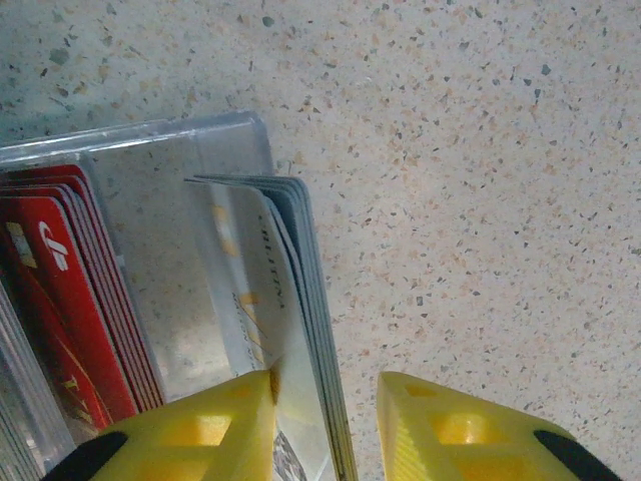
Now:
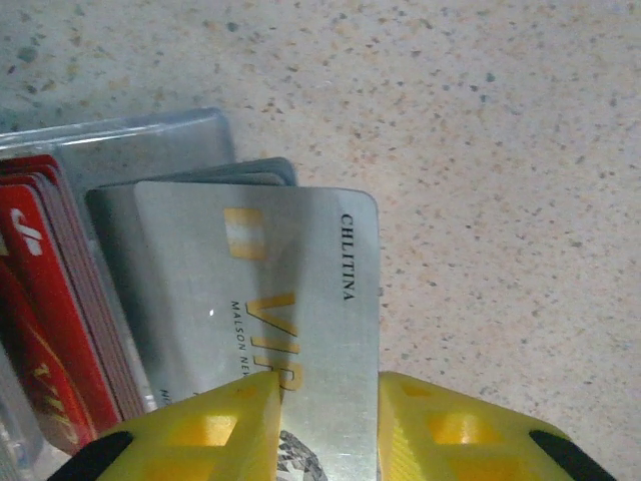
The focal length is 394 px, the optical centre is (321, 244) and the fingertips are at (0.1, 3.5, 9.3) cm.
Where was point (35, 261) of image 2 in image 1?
[62, 275]
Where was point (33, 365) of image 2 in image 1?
[64, 377]
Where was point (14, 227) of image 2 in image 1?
[42, 241]
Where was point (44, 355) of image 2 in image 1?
[73, 369]
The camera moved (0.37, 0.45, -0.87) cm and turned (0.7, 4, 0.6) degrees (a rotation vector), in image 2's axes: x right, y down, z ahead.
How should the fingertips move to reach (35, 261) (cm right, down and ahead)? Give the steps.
In image 1: (62, 275)
Lens distortion: small
Corrected for the turn = (62, 275) rotated by (-0.7, -4, -0.6) degrees = (21, 285)
Shift in y = 285 - 261 = 24 px
Pixels from centre = 285 - 244 = 41 px
Depth = (focal length * move down - pixels from centre * move ahead) / shift = (394 * 0.45 - 41 * (-0.87)) / 24 = (177.3 - (-35.67)) / 24 = 212.97 / 24 = 8.9 cm
Right of the camera ~ -6.6 cm
Down from the camera ~ 0.4 cm
From the fingertips = (right, down, depth) - fingertips = (-6.6, 0.4, 8.9) - (0.1, 3.5, 9.3) = (-6.7, -3.1, -0.4) cm
Between the fingers? no
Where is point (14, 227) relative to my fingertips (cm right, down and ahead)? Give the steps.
In image 1: (42, 241)
Lens distortion: small
Corrected for the turn = (42, 241) rotated by (-0.7, -4, -0.6) degrees = (-2, 249)
Shift in y = 249 - 227 = 22 px
Pixels from centre = 249 - 244 = 5 px
Depth = (focal length * move down - pixels from centre * move ahead) / shift = (394 * 0.45 - 5 * (-0.87)) / 22 = (177.3 - (-4.35)) / 22 = 181.65 / 22 = 8.3 cm
Right of the camera = (x - centre x) * depth / focal length = (14 - 321) * 8.3 / 394 = -6.5 cm
Down from the camera = (y - centre y) * depth / focal length = (227 - 244) * 8.3 / 394 = -0.4 cm
From the fingertips = (right, down, depth) - fingertips = (-6.5, -0.4, 8.3) - (0.1, 3.5, 9.3) = (-6.6, -3.9, -1.0) cm
Between the fingers? no
